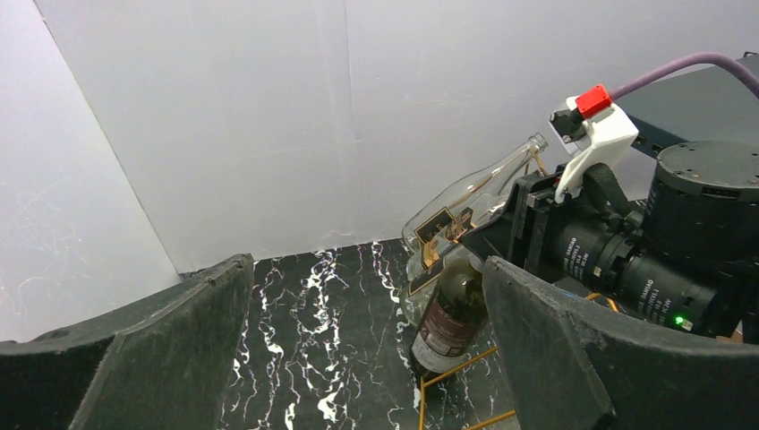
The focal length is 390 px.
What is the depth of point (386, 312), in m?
0.666
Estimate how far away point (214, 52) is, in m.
0.594
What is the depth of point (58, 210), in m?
0.513
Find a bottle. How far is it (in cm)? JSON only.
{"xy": [454, 317], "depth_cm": 43.2}
